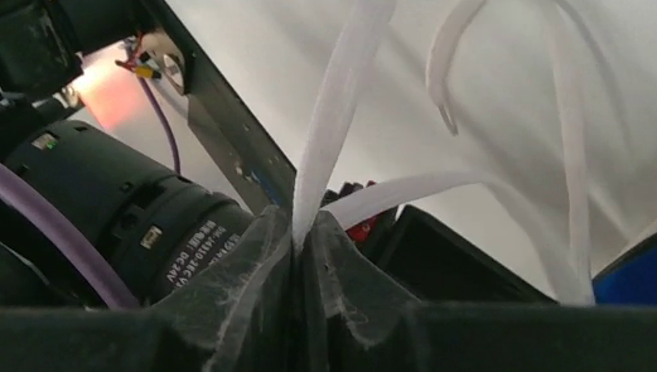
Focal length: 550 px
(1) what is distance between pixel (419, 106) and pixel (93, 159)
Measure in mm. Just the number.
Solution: 145
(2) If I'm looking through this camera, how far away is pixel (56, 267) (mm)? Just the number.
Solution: 174
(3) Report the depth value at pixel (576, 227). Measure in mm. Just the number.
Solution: 208
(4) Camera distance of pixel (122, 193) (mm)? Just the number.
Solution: 175
